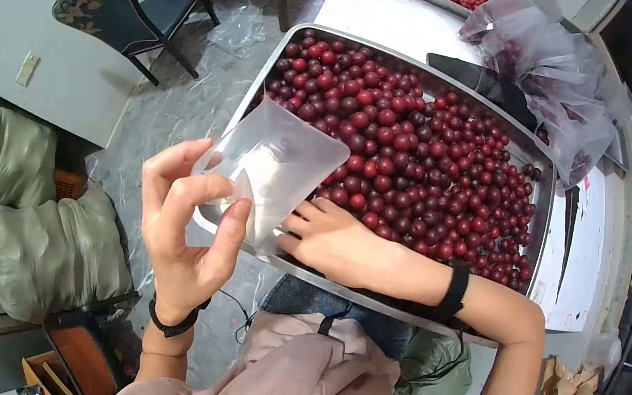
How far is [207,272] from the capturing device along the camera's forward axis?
0.537ft

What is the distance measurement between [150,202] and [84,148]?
1.946 metres

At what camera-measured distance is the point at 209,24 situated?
4.726 ft

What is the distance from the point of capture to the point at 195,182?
0.446 ft

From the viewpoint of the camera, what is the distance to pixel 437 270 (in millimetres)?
216

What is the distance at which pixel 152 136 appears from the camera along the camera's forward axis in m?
1.266

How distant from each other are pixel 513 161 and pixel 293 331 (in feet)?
1.847

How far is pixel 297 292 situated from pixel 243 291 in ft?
2.582

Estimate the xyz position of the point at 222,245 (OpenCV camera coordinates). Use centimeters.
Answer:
(-6.4, 3.4, 16.5)

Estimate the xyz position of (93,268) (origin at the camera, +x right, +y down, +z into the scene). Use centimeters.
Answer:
(-112.4, 37.7, 88.7)

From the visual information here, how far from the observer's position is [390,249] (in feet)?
0.765

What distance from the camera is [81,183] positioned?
3.951 feet

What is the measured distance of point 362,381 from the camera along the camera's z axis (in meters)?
0.275

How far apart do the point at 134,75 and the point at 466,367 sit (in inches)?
121.40

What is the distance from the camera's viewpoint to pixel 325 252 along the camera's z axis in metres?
0.255

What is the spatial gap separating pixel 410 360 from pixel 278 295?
73.8cm

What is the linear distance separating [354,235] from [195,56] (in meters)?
1.759

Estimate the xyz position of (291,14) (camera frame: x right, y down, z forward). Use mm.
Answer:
(-131, -1166, 1302)

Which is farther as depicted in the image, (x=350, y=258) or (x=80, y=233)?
(x=80, y=233)
